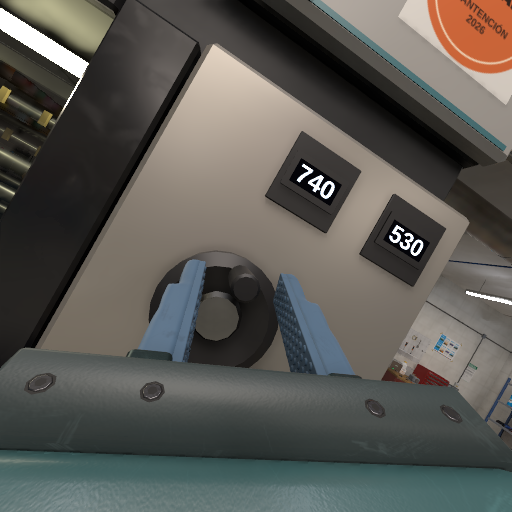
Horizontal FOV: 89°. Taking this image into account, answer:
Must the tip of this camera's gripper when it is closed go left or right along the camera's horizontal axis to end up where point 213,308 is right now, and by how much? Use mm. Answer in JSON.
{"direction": "left", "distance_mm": 20}

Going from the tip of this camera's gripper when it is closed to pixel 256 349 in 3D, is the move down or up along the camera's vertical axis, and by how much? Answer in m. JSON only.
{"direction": "down", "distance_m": 0.050}

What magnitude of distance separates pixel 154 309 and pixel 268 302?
7.6 centimetres

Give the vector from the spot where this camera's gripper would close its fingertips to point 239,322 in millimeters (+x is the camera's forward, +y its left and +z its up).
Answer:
(28, 3, -31)

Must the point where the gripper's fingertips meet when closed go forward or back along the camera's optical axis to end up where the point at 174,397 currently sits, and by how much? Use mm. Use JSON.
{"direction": "back", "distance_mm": 99}

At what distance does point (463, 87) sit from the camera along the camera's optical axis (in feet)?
0.733

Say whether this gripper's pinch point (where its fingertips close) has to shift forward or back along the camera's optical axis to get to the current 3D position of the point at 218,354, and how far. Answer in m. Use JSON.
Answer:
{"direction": "forward", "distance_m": 0.027}

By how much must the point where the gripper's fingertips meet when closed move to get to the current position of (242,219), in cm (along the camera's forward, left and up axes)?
(5.4, 0.2, 4.4)

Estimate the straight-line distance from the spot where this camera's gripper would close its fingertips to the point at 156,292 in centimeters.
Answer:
6.1

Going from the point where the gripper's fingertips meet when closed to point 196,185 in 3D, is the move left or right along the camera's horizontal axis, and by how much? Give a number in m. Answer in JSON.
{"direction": "left", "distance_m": 0.037}

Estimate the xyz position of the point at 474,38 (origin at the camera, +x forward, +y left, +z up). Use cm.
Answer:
(22.1, -18.8, 18.7)

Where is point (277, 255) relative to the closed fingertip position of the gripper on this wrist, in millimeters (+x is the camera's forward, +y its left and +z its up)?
(60, -27, 16)

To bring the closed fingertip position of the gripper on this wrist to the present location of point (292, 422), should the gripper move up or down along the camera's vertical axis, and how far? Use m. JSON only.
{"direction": "down", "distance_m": 0.019}

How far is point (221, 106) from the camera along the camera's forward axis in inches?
7.76

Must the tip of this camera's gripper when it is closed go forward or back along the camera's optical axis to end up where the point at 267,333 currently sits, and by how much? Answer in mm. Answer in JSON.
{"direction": "forward", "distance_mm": 28}

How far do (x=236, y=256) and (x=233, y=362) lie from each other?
73 mm

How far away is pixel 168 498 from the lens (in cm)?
3.7

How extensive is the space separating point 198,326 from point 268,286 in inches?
2.14

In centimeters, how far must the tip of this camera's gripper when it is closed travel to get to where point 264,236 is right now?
6.7

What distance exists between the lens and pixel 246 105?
200mm
